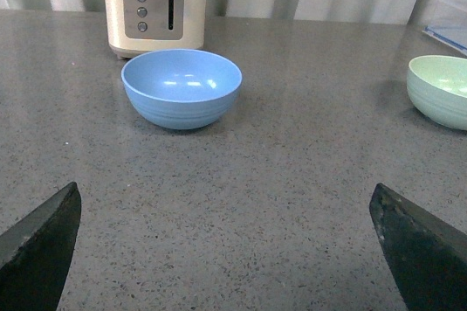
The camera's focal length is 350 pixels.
Locate a green bowl and estimate the distance from the camera (centimetres). Not visible? Then just say None. -> (442, 90), 38.1cm
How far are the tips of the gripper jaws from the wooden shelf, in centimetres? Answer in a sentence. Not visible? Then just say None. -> None
Point to a blue bowl. Not visible? Then just say None. -> (182, 88)
